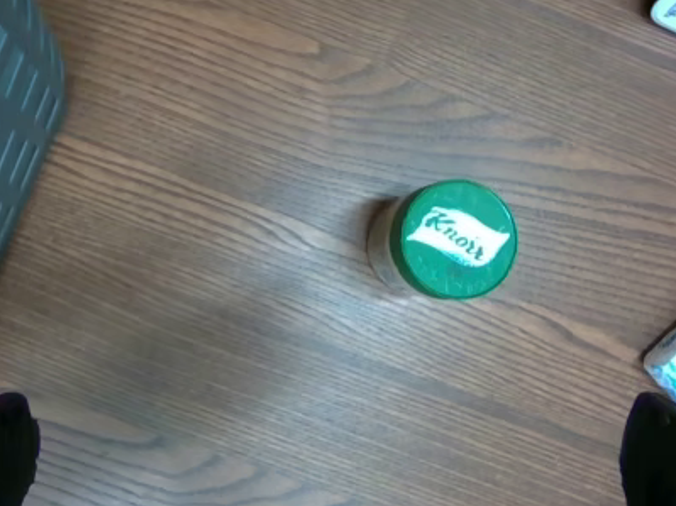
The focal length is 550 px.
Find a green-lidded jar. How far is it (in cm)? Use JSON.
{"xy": [443, 246], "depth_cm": 29.4}
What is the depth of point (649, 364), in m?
0.38
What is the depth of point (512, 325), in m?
0.38
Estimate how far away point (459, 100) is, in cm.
39.1
